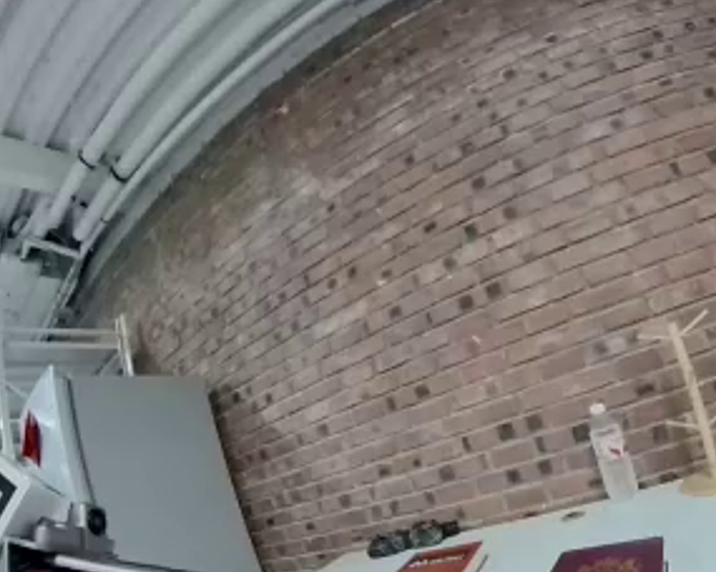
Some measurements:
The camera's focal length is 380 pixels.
How much distance separates the camera from the surface at (621, 154) (centimeters)? Answer: 85.5
Between the surface at (528, 508) and the surface at (146, 264), how much farther out is the latter (centimeters)? Answer: 117.4
The surface at (172, 455): less than 60 centimetres from camera? Answer: No.
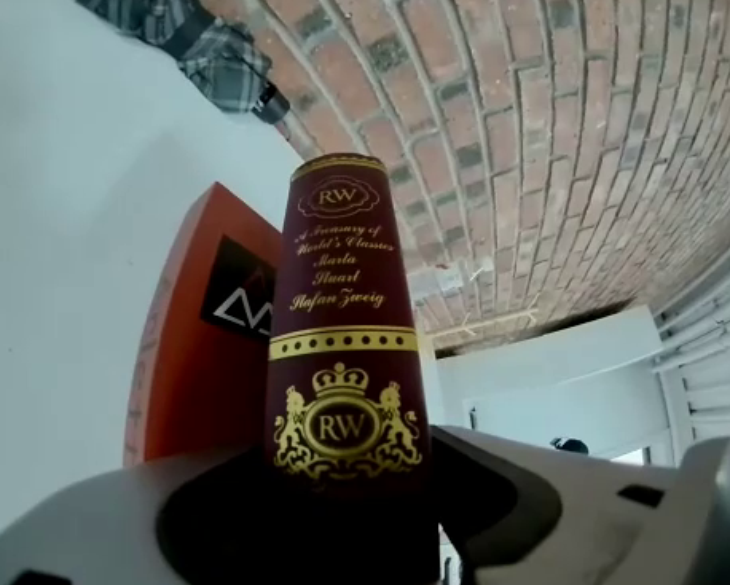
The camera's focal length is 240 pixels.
How much distance separates the camera from the surface at (490, 455) (centimeters)? Answer: 7.4
The surface at (354, 281): less than 4.3 centimetres from camera? Answer: No.
